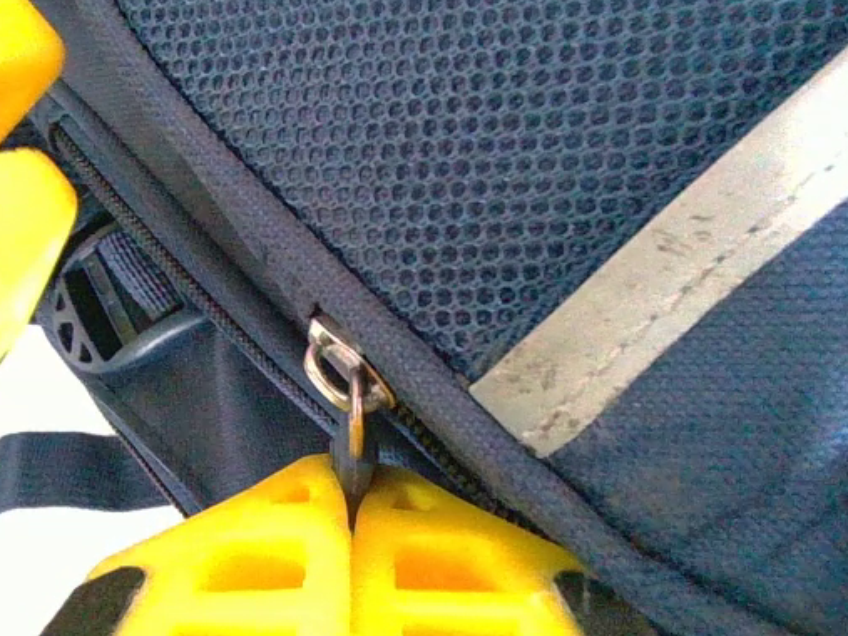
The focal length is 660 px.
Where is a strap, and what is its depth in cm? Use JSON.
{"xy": [32, 469], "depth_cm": 20.8}
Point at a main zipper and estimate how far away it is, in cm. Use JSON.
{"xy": [400, 415], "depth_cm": 8.6}
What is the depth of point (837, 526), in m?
0.068
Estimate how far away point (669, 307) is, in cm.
7.2
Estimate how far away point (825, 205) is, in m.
0.068
